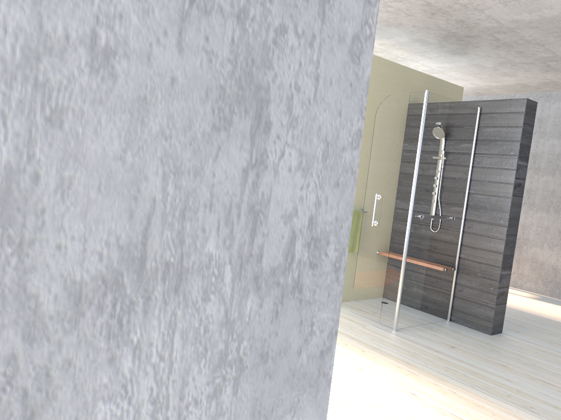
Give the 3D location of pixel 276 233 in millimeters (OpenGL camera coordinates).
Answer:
(-2, -13, -257)

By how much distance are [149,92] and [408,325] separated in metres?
4.42

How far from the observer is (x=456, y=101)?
4.32m

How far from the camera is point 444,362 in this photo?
3.59 m

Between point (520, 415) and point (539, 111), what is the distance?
203 inches

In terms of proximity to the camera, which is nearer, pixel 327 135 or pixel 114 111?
pixel 114 111

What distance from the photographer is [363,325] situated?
428 centimetres

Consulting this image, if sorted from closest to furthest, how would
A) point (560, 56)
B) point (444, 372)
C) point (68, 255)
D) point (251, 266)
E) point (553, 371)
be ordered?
point (68, 255) → point (251, 266) → point (444, 372) → point (553, 371) → point (560, 56)

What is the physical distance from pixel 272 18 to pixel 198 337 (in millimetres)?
160

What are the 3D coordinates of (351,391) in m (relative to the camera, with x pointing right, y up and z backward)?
(0.43, -1.09, -2.91)

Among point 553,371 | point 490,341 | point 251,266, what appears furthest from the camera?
point 490,341

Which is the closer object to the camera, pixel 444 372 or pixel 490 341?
pixel 444 372

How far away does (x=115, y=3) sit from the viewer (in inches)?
7.5

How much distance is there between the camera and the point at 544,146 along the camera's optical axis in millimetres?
6680

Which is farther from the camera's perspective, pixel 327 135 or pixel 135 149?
pixel 327 135

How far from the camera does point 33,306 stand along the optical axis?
0.62ft

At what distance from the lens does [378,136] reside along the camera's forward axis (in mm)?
4443

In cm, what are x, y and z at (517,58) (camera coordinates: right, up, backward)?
(256, 164, -526)

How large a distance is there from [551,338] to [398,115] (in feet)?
8.37

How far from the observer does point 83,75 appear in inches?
7.4

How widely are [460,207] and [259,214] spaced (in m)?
4.66

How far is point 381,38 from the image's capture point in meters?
5.09

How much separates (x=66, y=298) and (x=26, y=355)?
0.08 ft
